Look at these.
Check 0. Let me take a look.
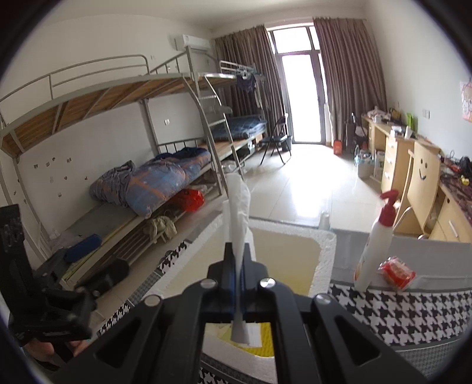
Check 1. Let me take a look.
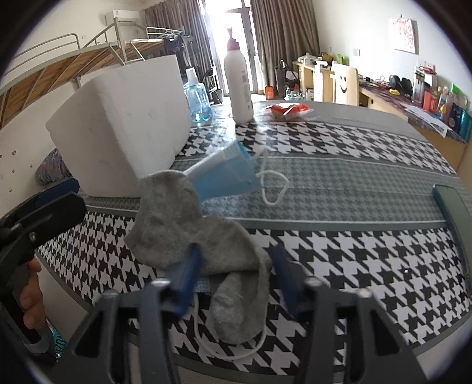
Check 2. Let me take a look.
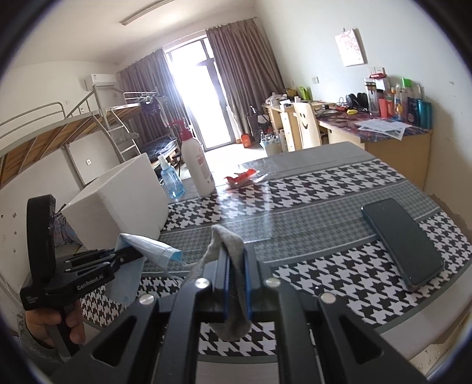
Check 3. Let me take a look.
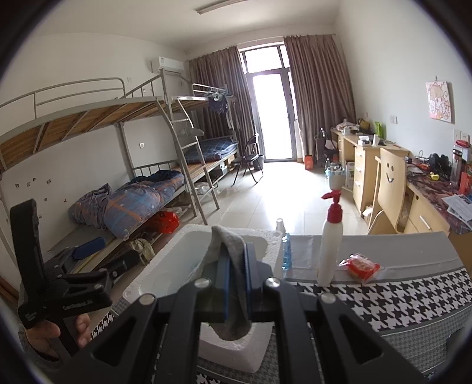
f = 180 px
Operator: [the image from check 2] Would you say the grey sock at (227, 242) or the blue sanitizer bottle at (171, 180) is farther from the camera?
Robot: the blue sanitizer bottle
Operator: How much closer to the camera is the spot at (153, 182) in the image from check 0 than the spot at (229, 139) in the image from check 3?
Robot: 240.4 centimeters
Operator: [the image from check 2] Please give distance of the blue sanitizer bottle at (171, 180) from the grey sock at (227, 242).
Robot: 42.2 centimeters
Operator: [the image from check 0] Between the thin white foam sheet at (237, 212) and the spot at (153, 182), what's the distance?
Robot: 127.5 centimeters
